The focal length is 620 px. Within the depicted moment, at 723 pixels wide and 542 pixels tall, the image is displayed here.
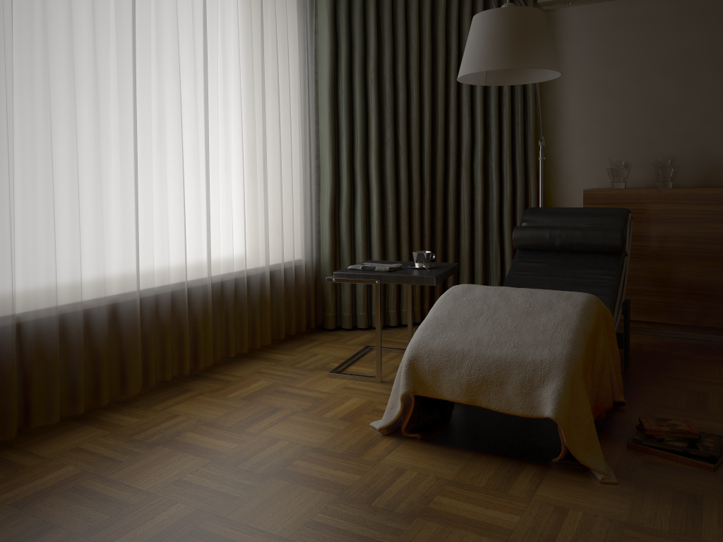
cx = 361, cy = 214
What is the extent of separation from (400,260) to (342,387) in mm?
1336

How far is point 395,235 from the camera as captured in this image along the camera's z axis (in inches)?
159

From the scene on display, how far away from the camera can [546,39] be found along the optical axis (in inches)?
103

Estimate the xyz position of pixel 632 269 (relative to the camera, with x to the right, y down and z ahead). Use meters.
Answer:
(1.67, 0.34, 3.84)

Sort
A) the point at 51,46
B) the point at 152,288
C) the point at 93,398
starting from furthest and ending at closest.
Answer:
the point at 152,288 → the point at 93,398 → the point at 51,46

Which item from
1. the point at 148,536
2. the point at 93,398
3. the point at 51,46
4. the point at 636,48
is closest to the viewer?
the point at 148,536

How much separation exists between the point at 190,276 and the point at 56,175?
2.81 ft

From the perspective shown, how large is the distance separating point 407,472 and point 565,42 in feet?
11.1

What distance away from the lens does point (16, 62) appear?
91.0 inches

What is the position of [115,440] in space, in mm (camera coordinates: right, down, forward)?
(-923, 848, 2339)

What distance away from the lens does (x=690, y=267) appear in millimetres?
3682

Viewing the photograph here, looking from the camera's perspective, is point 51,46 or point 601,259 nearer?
point 51,46

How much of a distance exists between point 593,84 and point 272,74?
7.34 ft

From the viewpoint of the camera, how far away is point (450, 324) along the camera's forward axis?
2.35 meters

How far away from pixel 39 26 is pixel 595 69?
3.45 metres

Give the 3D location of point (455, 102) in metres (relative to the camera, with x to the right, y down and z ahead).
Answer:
(0.63, -0.75, 4.18)

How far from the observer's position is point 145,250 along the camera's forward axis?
2821 millimetres

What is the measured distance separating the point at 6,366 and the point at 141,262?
72 cm

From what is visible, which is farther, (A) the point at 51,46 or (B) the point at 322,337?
(B) the point at 322,337

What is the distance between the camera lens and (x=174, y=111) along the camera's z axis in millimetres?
2958

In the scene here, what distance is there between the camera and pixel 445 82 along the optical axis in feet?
13.8

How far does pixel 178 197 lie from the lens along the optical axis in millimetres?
2968

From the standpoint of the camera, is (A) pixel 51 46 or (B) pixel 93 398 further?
(B) pixel 93 398
